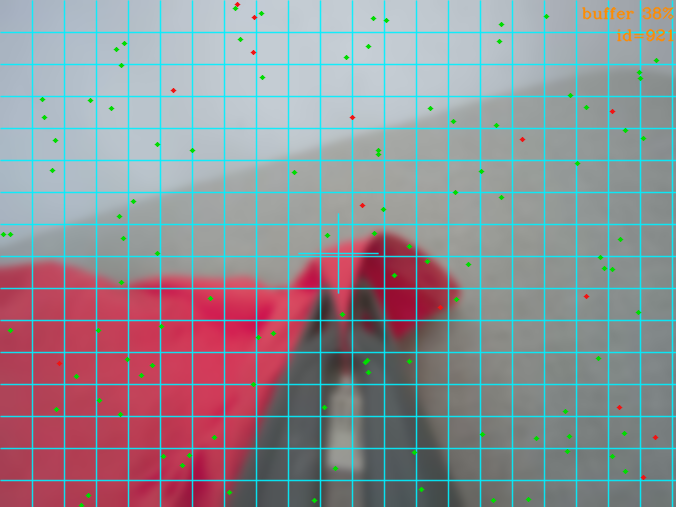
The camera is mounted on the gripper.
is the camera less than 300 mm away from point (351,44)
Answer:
No.
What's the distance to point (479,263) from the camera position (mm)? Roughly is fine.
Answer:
196 mm.
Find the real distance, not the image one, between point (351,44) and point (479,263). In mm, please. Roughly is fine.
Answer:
413 mm.
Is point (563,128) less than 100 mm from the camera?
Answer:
No.
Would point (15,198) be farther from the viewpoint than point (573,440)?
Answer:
Yes.
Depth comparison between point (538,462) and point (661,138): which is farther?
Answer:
Point (661,138).
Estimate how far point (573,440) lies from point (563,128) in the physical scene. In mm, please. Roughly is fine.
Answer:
250 mm.
